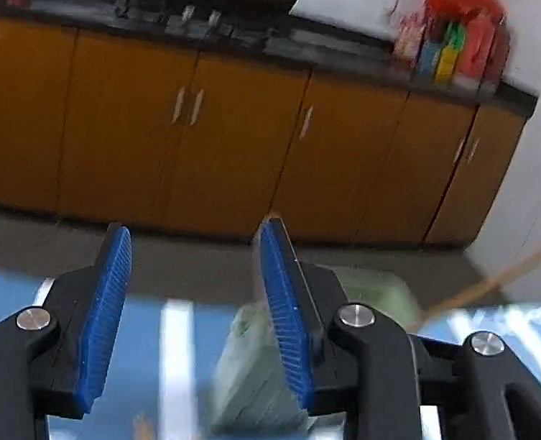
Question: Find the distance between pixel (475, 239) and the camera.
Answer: 2.12 m from the camera.

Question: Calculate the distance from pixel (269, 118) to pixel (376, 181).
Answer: roughly 0.54 m

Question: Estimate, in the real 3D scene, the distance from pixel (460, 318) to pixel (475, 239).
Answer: Approximately 1.71 m.

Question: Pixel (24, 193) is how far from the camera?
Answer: The camera is 1.35 m from pixel (24, 193).

